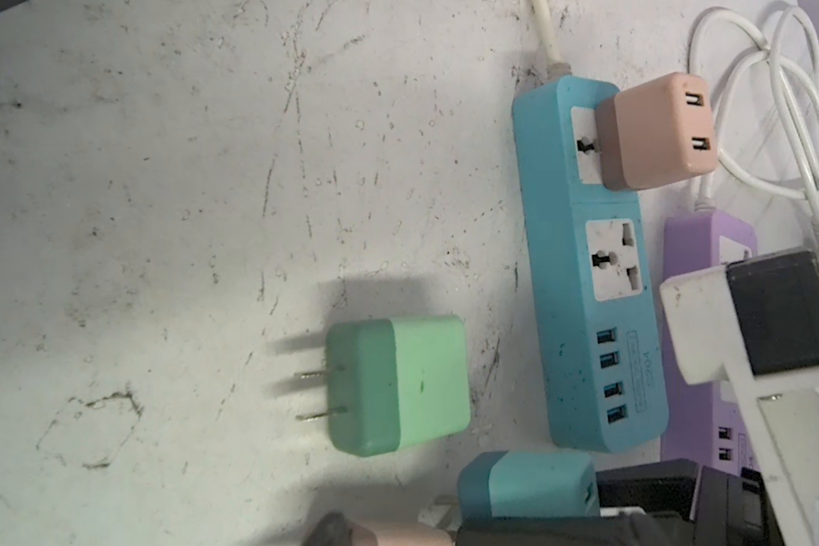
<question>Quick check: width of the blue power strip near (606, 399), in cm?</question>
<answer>Something like 5.6 cm.</answer>
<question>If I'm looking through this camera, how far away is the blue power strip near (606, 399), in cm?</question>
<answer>Its depth is about 26.4 cm.</answer>
